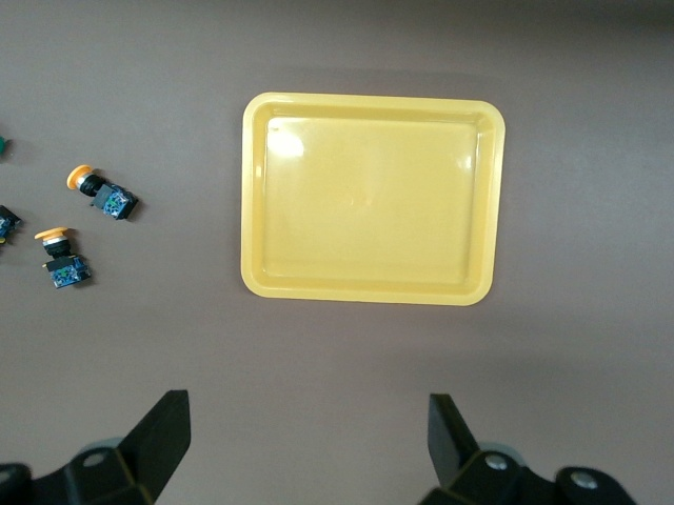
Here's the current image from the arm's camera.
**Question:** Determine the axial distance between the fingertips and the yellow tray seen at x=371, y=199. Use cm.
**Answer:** 40.6

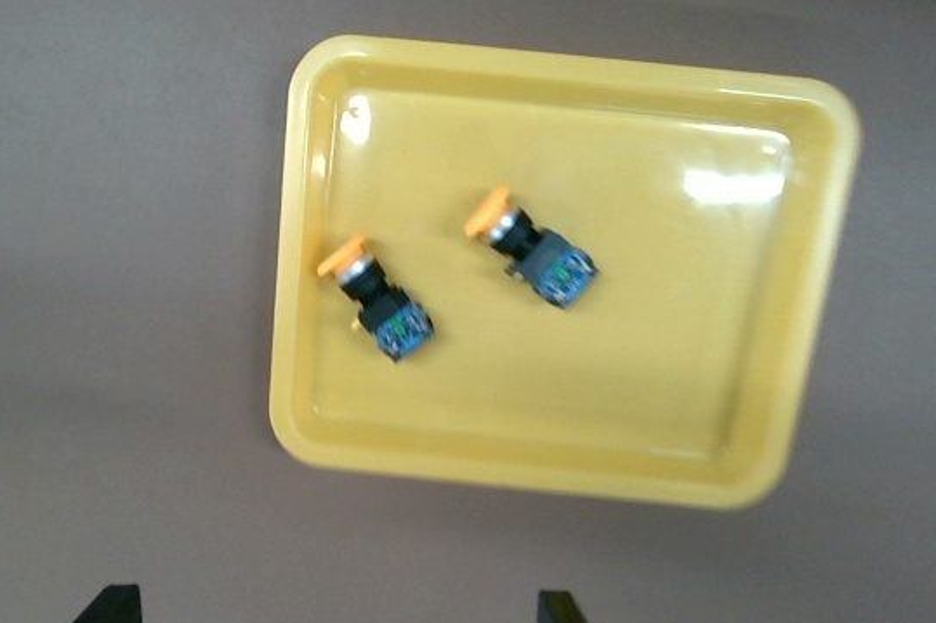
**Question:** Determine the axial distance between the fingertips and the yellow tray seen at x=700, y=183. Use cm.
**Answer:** 27.5

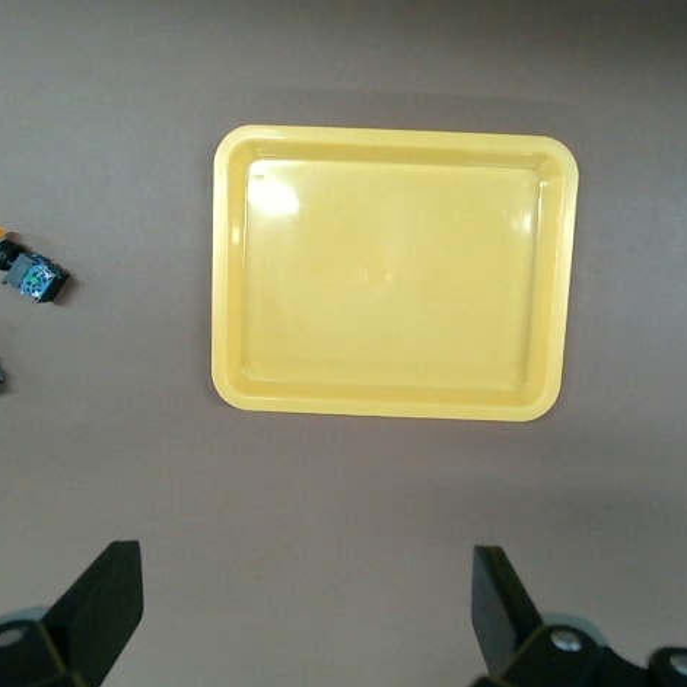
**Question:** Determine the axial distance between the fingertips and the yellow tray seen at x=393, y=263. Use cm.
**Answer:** 40.5

